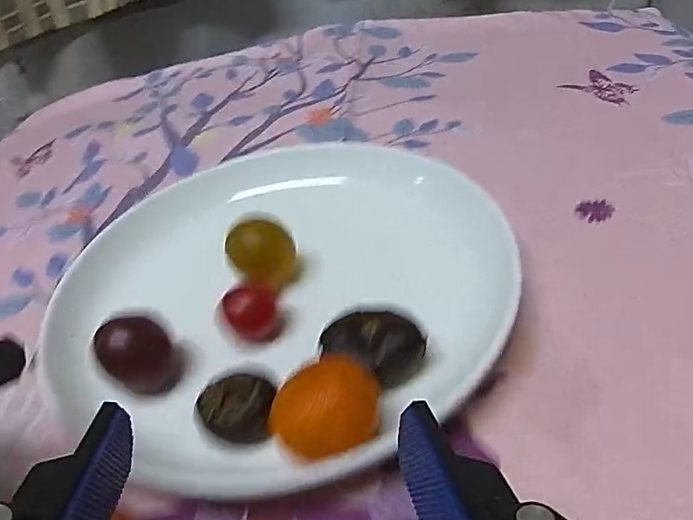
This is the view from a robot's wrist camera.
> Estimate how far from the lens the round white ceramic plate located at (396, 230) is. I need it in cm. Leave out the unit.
30.9
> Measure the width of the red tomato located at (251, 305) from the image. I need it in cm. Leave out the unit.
2.8
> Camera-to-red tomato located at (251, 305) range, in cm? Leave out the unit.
26.6
